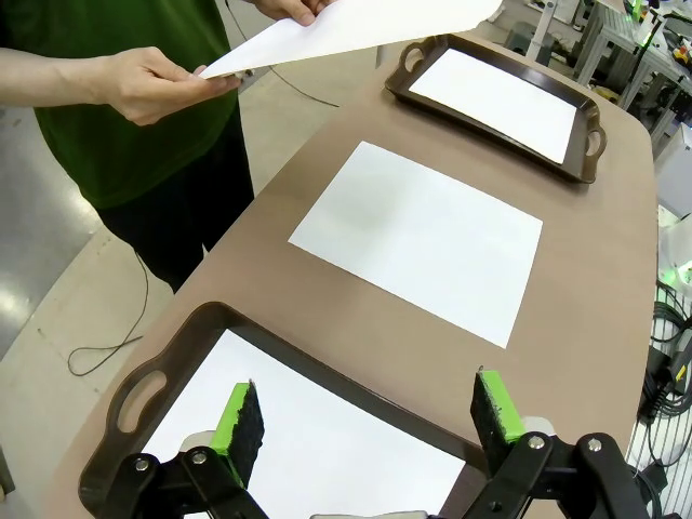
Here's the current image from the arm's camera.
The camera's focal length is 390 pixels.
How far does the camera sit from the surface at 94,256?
Around 56.0 inches.
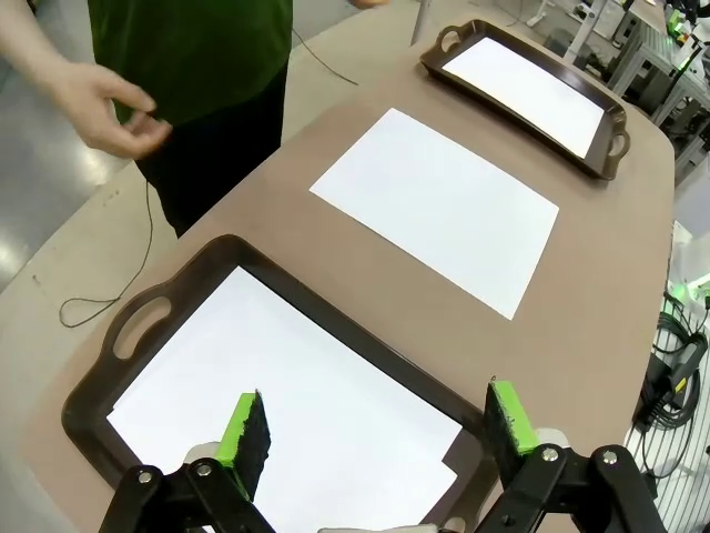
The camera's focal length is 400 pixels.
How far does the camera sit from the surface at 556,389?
Around 16.6 inches.
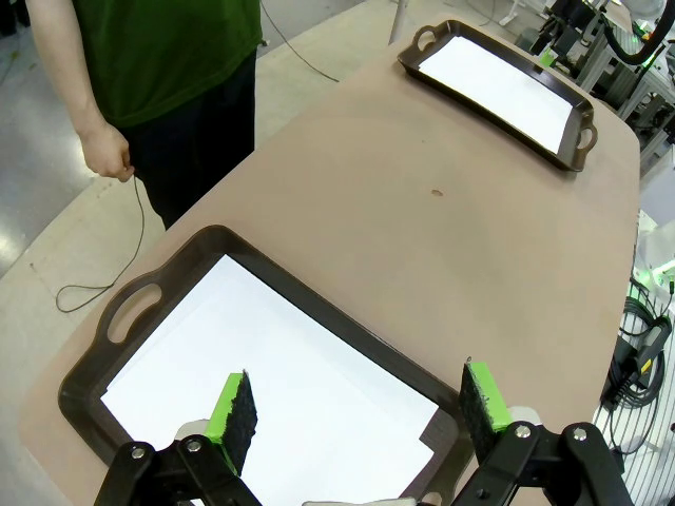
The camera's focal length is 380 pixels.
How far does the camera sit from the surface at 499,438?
Around 3.6 inches.
